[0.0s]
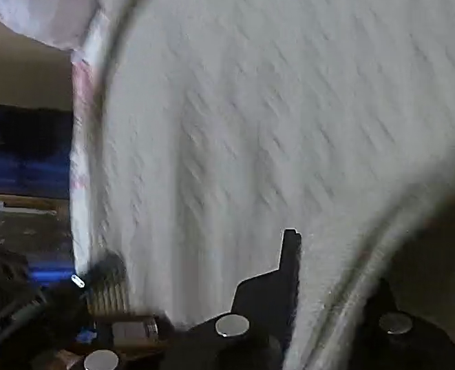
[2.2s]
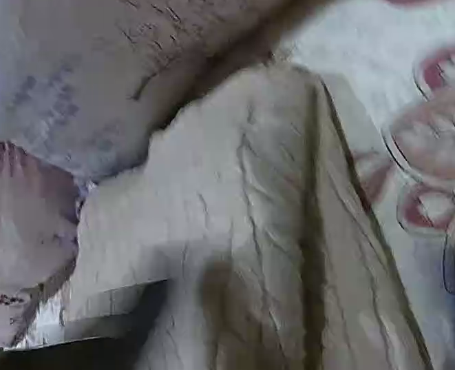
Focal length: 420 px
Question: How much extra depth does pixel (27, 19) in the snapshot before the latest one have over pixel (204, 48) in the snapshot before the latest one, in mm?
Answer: 356mm.

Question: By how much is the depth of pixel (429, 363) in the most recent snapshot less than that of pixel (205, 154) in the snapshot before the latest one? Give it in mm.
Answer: 122mm.

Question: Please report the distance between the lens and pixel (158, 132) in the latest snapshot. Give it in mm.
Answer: 294mm.

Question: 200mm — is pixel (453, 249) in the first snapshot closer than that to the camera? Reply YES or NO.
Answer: YES.

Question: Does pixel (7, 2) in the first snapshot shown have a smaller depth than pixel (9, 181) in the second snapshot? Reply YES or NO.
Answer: NO.

